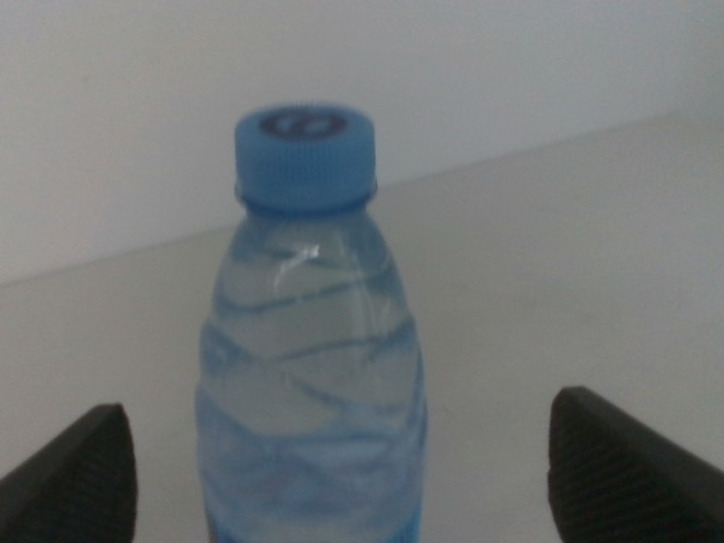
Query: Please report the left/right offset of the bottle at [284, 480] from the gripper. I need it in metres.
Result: Left 0.020 metres
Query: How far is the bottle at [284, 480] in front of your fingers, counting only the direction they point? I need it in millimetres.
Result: 126 millimetres
